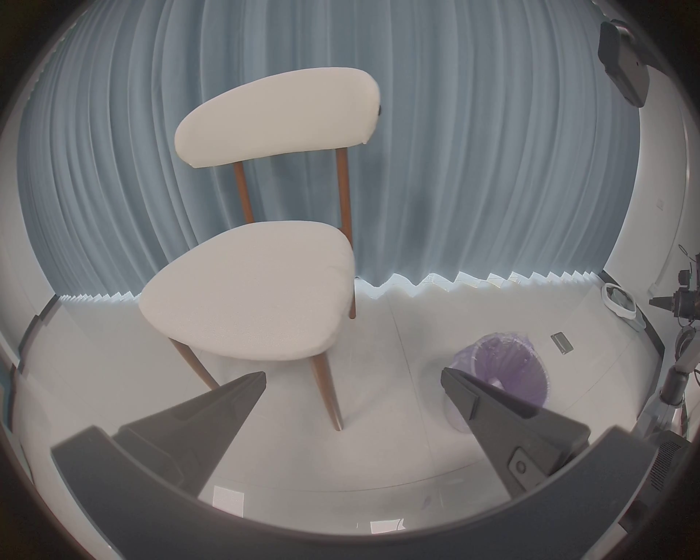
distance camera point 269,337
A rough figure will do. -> Maybe 19 cm.
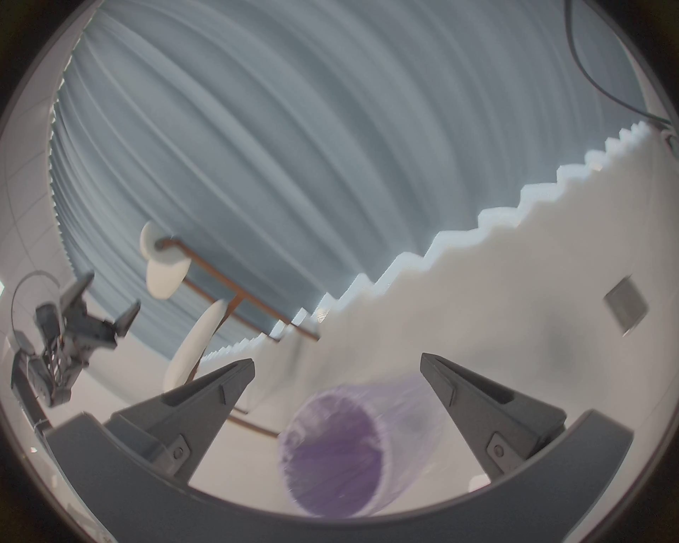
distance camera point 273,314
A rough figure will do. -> Maybe 69 cm.
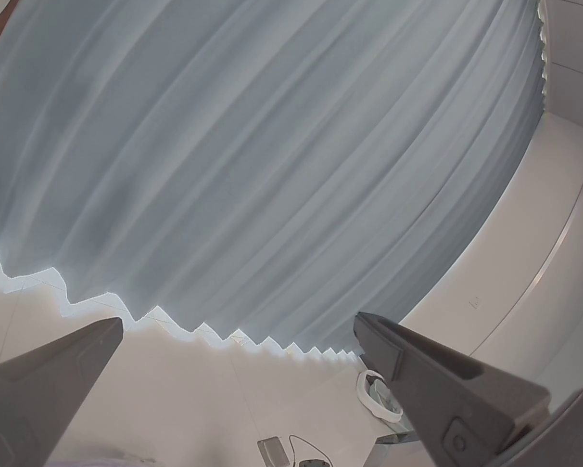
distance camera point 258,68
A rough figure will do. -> Maybe 43 cm.
